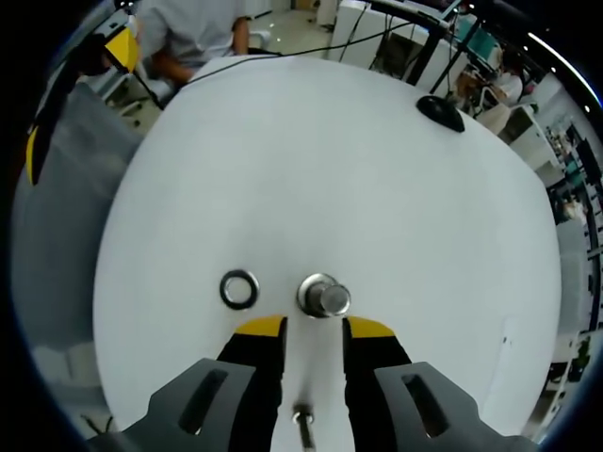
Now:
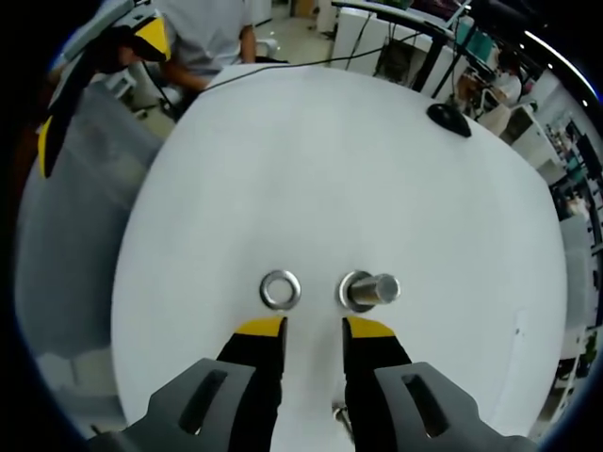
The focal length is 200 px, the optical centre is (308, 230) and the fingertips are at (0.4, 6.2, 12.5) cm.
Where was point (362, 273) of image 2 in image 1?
[326, 277]
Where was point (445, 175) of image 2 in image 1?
[433, 172]
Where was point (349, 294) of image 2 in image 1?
[307, 299]
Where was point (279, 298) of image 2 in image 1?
[238, 297]
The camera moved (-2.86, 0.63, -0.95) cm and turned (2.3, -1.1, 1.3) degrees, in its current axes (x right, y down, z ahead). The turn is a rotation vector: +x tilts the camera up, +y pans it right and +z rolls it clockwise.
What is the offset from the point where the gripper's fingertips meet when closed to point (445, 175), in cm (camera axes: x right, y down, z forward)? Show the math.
Match in image 1: (433, 172)
Lens distortion: too large to triangulate
Depth ≈ 22.7 cm
Right of the camera ≈ 19.3 cm
Down from the camera ≈ -7.7 cm
Offset = (right, down, depth) − fingertips = (19.3, -7.7, 22.7) − (0.4, 6.2, 12.5) = (18.9, -13.9, 10.2) cm
Between the fingers? no
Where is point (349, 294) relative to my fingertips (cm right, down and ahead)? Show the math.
Match in image 1: (307, 299)
Lens distortion: small
With the camera's turn undone = (307, 299) rotated by (-2.3, 1.1, -1.3) degrees = (313, 308)
Parallax in x = 313 − 349 = -36 px
Pixels from centre = 313 − 308 = 5 px
Depth = (focal length × move right − pixels from centre × move ahead) / parallax = (200 × (-2.86) − 5 × (-0.95)) / (-36) = (-572 − (-4.75)) / (-36) = -567.25 / (-36) = 15.8 cm
Right of the camera ≈ 3.4 cm
Down from the camera ≈ 5.3 cm
Offset = (right, down, depth) − fingertips = (3.4, 5.3, 15.8) − (0.4, 6.2, 12.5) = (3.0, -0.9, 3.3) cm
Between the fingers? no
